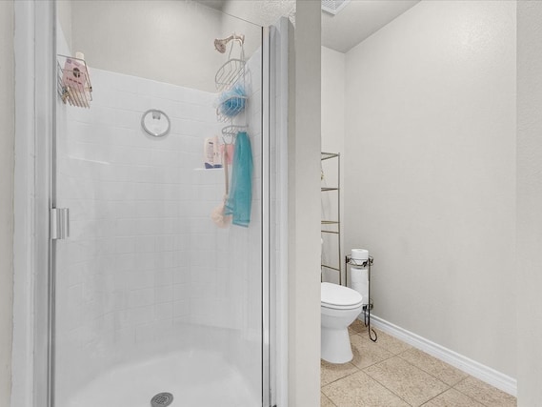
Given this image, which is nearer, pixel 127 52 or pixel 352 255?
pixel 127 52

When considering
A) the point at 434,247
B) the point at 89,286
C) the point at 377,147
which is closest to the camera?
the point at 89,286

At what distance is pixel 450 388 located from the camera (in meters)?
1.62

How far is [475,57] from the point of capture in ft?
5.72

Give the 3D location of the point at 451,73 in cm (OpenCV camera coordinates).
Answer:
(121, -87, 187)

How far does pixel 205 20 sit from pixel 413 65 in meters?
1.64

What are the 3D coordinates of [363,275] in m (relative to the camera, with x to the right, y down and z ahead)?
(0.76, 0.60, 2.25)

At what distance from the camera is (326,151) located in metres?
2.57

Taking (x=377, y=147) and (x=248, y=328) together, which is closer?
(x=248, y=328)

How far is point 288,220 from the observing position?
3.63ft

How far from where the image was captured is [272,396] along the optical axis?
110cm

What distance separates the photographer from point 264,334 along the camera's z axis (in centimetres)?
113

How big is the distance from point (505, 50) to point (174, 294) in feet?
7.55

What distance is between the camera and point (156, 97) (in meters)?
1.32

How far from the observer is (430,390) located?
1592mm

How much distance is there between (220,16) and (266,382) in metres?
1.63

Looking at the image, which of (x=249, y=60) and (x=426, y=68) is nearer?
(x=249, y=60)

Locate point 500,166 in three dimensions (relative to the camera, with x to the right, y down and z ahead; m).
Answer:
(1.34, -0.22, 1.64)

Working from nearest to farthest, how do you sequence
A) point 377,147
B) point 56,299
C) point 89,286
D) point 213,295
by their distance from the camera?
point 56,299 < point 89,286 < point 213,295 < point 377,147

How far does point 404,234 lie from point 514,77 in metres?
1.16

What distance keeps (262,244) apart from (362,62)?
2.14m

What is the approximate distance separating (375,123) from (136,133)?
1.93 meters

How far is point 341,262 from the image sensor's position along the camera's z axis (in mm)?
2630
